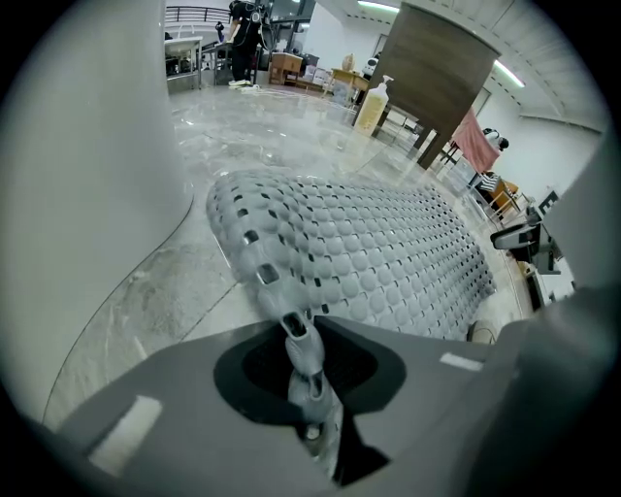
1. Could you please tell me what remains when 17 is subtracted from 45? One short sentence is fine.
Subtracting 17 from 45 leaves 28.
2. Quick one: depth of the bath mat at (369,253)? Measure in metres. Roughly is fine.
0.18 m from the camera.
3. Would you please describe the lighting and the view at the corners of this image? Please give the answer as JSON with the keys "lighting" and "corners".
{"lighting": "bright indoor lighting from ceiling lights", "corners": "dark, from the fisheye lens"}
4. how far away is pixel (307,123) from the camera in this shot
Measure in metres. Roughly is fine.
The depth is 0.48 m.
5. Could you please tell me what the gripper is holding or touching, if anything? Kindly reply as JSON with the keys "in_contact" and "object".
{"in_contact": true, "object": "grey textured mat with holes"}
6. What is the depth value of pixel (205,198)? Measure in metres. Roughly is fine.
0.18 m.
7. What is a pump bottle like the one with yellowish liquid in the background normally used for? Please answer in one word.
Dispensing
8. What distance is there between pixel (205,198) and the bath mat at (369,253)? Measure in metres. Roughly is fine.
Roughly 0.24 m.
